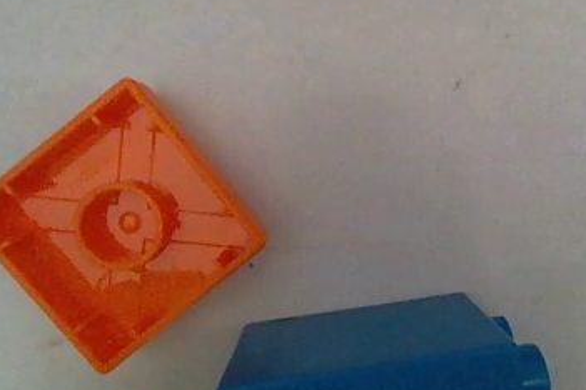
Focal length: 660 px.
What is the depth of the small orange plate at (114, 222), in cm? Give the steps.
Physical size ≈ 3.2 cm
Edge pixels: (30, 294), (203, 155)
Size in the image = √((203 − 30)² + (294 − 155)²) = 222 px
Depth = focal length × physical size / size in the image = 660 × 3.2 / 222 = 9.5 cm
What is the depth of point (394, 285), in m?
0.11
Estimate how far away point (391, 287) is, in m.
0.11
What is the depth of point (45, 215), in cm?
9.9
